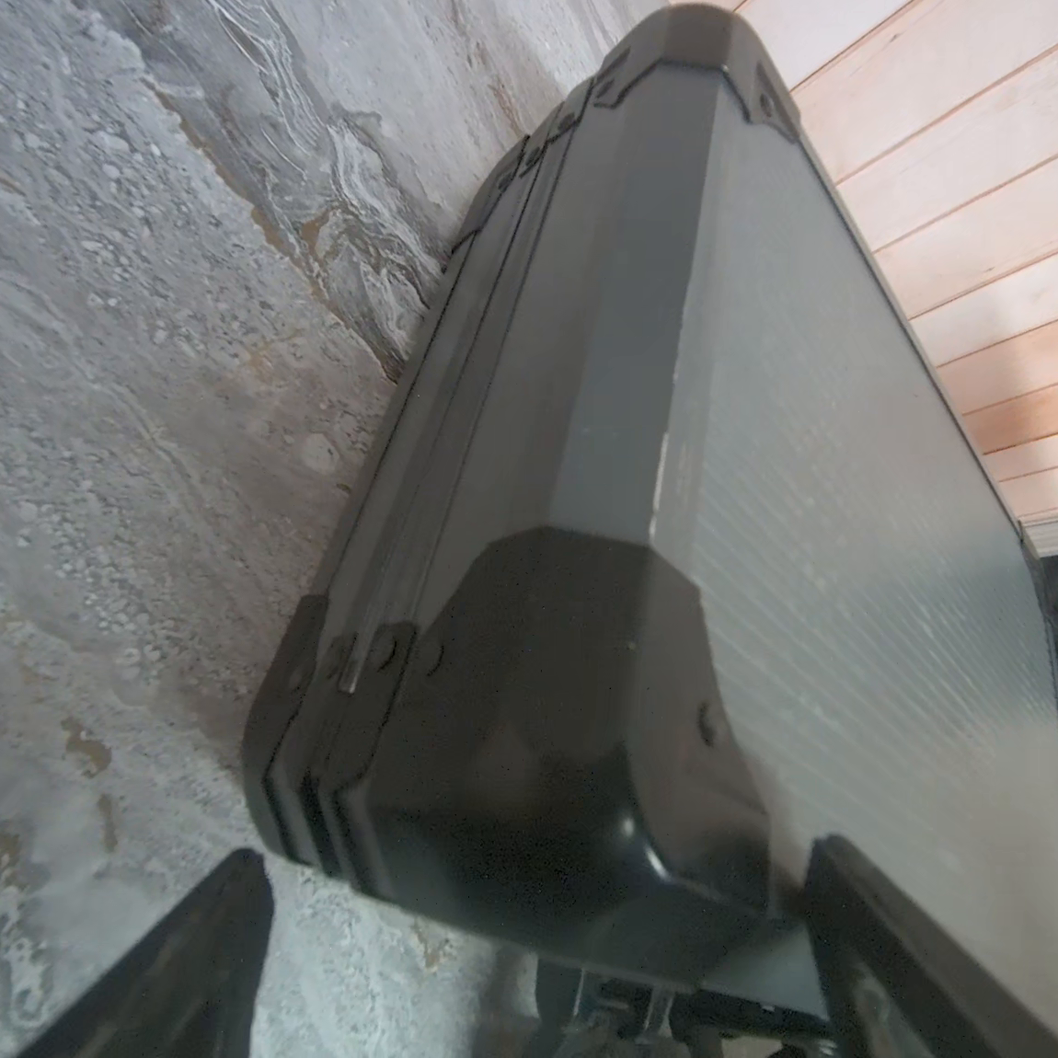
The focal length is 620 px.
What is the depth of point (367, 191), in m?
0.197
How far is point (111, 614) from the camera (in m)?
0.130
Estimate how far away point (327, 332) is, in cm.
17.7
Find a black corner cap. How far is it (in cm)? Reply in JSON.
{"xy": [557, 814], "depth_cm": 7.1}
